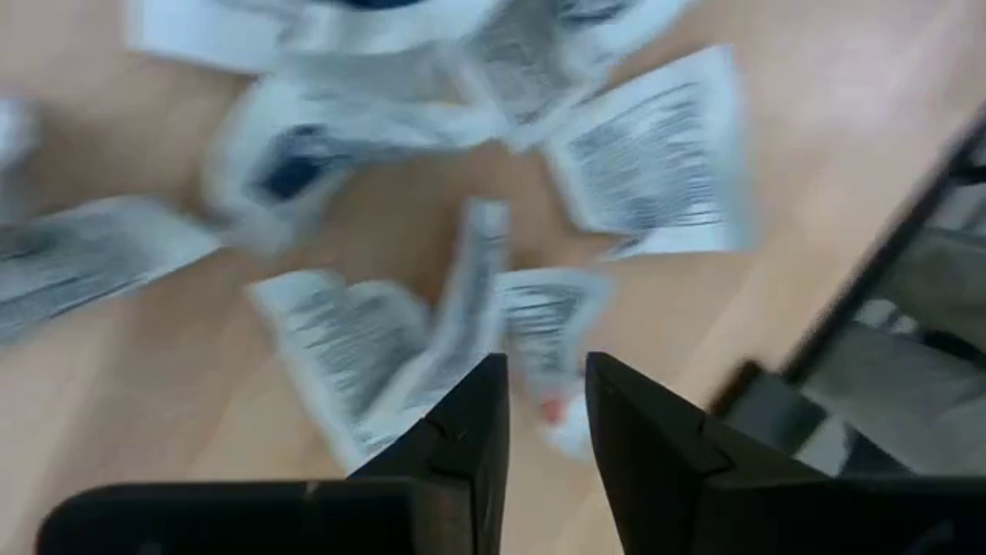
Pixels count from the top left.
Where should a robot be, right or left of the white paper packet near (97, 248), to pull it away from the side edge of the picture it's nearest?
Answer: Right.
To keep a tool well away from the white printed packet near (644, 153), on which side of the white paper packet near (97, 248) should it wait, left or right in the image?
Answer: Left.
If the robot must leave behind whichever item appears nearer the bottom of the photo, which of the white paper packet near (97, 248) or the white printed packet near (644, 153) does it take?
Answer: The white printed packet.
